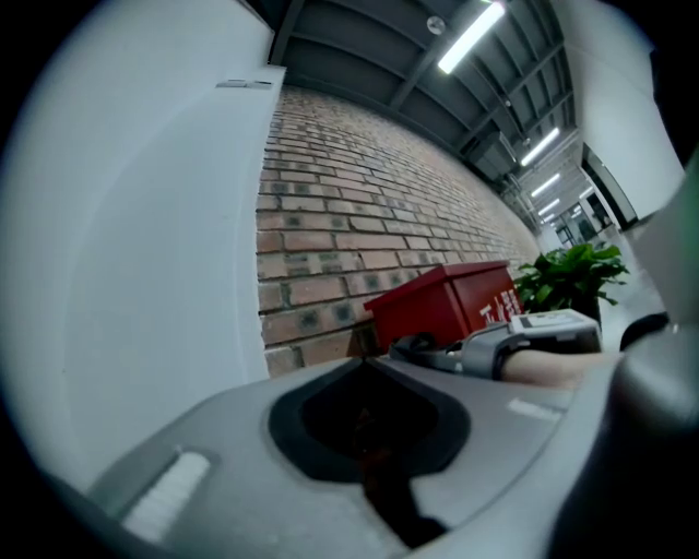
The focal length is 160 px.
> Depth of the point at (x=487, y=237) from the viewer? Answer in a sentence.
In this image, the depth of the point at (x=487, y=237) is roughly 98.3 cm.
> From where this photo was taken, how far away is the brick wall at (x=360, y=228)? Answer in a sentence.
The range from the camera to the brick wall at (x=360, y=228) is 45.2 cm.
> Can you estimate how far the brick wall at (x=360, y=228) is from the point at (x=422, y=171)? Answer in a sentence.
The point at (x=422, y=171) and the brick wall at (x=360, y=228) are 82.6 cm apart.
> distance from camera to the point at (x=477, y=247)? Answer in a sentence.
The z-distance from the camera to the point at (x=477, y=247) is 79.7 cm.
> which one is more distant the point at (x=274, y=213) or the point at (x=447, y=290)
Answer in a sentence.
Measured from the camera, the farther of the point at (x=274, y=213) and the point at (x=447, y=290) is the point at (x=274, y=213).
